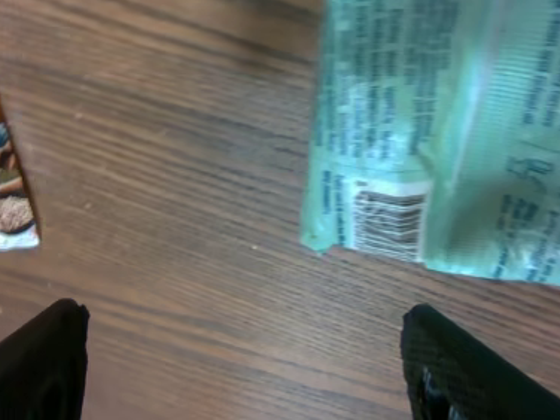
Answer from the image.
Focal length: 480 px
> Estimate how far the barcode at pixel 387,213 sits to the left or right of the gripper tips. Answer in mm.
26 mm to the right
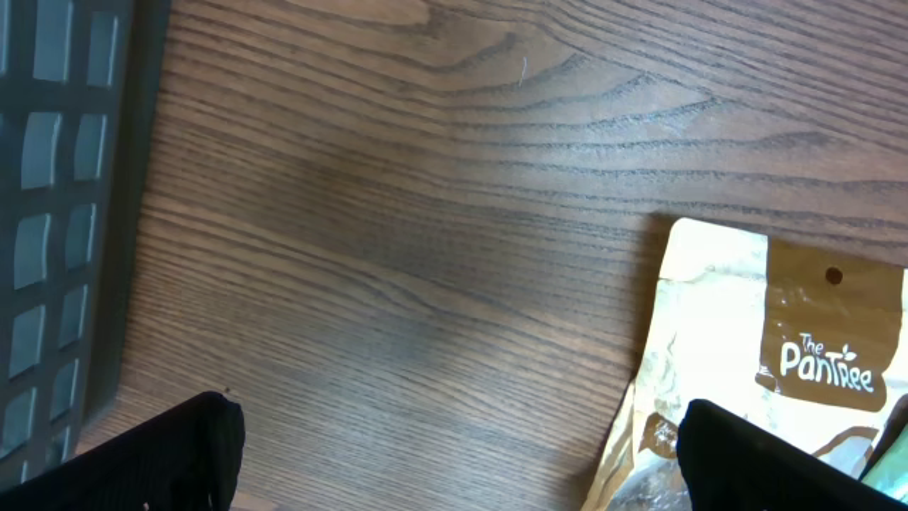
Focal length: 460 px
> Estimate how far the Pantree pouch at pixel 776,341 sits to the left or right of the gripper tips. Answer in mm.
136 mm to the right
